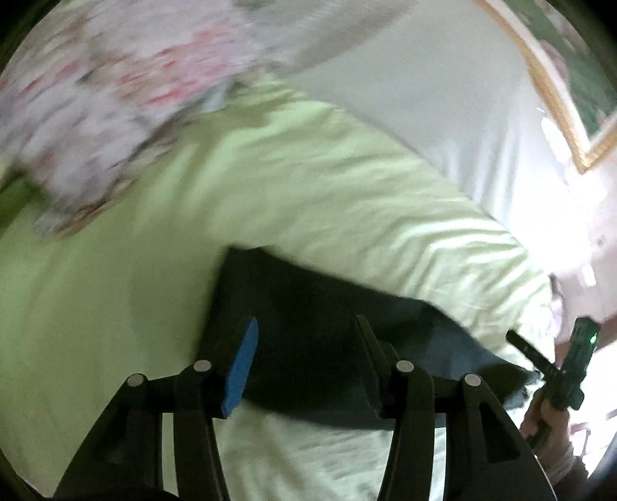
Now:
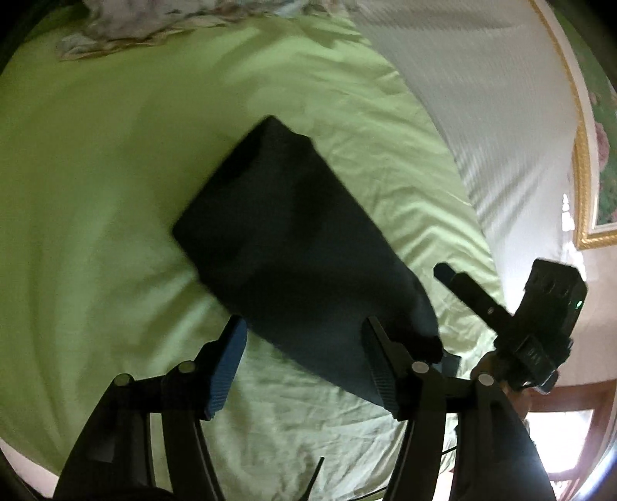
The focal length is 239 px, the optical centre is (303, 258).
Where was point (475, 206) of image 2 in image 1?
[471, 196]
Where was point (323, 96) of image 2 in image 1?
[279, 179]
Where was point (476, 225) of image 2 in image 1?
[479, 213]
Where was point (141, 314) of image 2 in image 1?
hidden
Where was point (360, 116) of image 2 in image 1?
[322, 178]
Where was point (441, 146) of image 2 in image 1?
[413, 160]
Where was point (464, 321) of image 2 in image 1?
[499, 310]
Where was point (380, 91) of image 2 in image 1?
[331, 141]
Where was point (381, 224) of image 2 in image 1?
[376, 274]
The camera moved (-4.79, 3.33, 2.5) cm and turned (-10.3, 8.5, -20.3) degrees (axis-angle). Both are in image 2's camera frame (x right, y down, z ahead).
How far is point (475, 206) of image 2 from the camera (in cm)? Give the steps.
Match in image 1: (471, 196)
Lens distortion: too large to triangulate
Estimated depth ≈ 49.1 cm
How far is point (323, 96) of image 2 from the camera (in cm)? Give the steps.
Match in image 1: (279, 179)
Lens distortion: too large to triangulate
Estimated depth ≈ 23.5 cm
